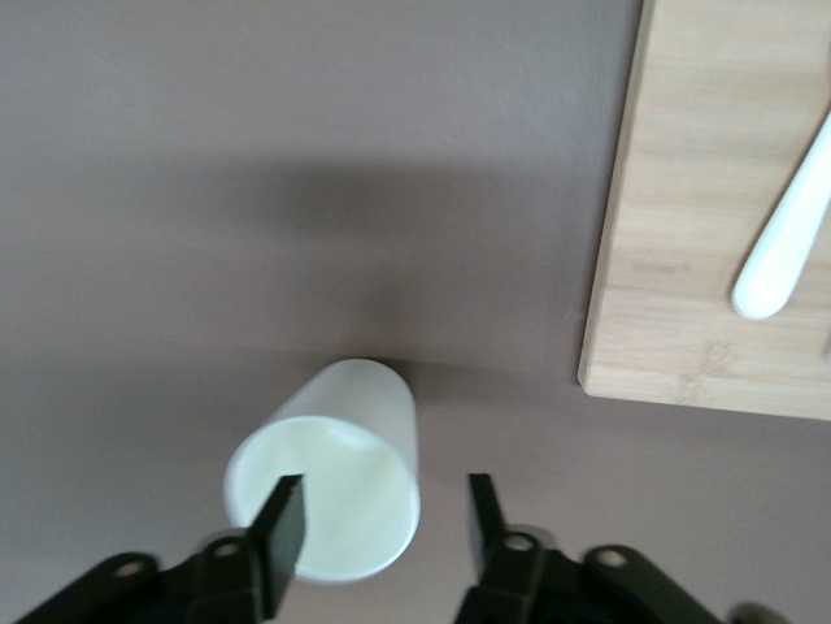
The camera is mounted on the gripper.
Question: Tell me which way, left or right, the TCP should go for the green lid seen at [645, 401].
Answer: Not in frame.

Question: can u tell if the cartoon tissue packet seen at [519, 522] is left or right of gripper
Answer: Not in the image.

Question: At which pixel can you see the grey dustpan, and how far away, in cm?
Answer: Not in frame.

